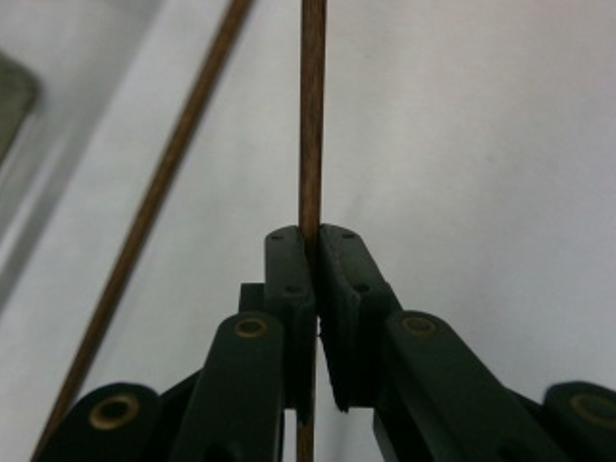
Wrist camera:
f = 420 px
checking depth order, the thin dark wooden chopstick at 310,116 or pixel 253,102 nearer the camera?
The thin dark wooden chopstick at 310,116 sits closer.
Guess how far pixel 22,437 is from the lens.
Somewhere near 14.5 cm.
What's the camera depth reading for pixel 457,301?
Close to 15.0 cm.
